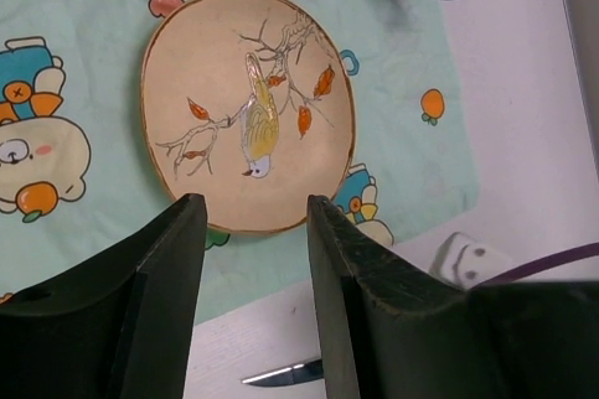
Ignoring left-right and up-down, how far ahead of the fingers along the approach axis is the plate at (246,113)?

195 mm

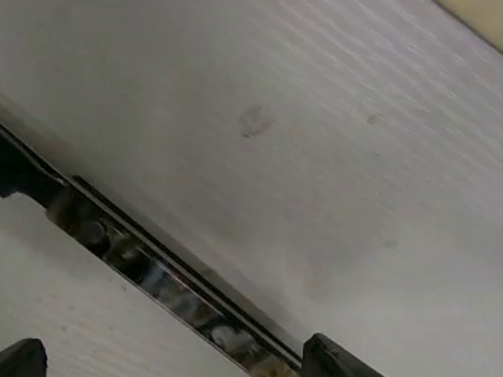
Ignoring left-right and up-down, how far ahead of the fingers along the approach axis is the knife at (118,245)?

24 mm

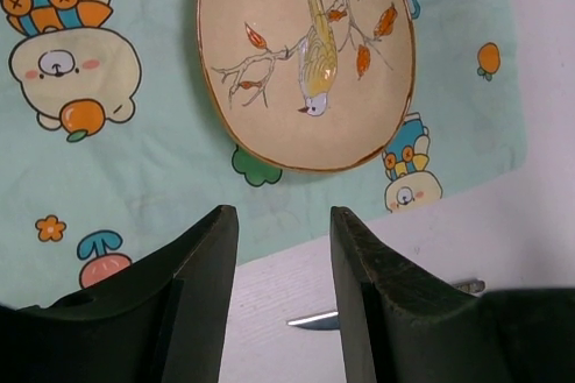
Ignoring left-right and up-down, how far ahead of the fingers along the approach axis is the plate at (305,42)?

214 mm

